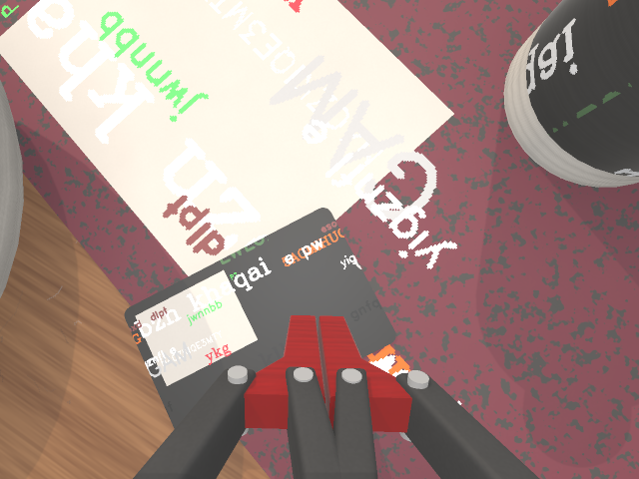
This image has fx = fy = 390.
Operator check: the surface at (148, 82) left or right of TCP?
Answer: Left.
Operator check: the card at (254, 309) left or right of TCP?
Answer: Left.
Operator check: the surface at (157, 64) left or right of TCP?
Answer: Left.
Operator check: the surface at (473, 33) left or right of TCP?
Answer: Right.
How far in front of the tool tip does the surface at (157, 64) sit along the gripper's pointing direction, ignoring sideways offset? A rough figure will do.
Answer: 64 mm.
